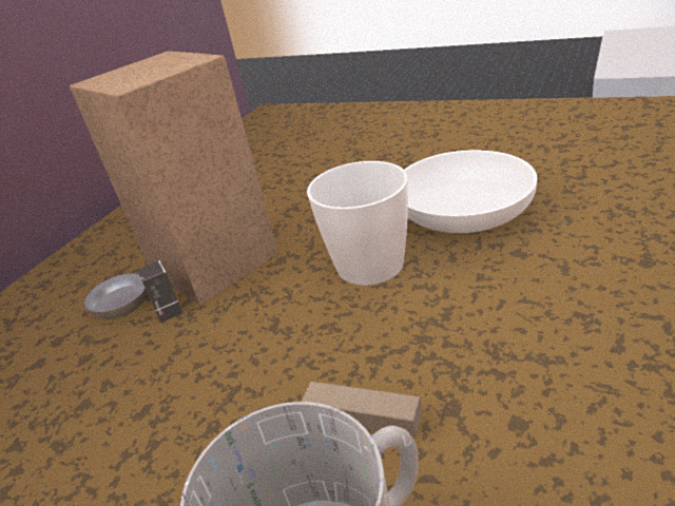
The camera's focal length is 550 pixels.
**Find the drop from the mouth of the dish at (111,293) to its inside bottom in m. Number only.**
0.012

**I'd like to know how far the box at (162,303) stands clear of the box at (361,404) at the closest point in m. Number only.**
0.185

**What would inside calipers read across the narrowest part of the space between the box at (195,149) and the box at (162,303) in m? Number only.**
0.009

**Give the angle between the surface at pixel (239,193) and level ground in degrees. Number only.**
90

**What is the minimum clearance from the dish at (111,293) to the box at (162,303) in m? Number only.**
0.016

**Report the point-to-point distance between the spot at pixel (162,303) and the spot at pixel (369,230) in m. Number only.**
0.208

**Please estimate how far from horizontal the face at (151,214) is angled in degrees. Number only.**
90

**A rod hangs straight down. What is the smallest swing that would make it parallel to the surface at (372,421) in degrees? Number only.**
0

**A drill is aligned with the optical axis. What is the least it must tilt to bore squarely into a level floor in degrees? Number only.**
57

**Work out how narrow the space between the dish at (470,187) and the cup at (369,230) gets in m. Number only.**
0.022

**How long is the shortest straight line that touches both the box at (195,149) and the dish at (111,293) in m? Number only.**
0.014

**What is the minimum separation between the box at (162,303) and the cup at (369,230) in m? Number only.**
0.146

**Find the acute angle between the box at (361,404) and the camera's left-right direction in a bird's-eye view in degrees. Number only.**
19

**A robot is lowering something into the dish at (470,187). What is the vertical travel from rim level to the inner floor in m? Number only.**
0.029

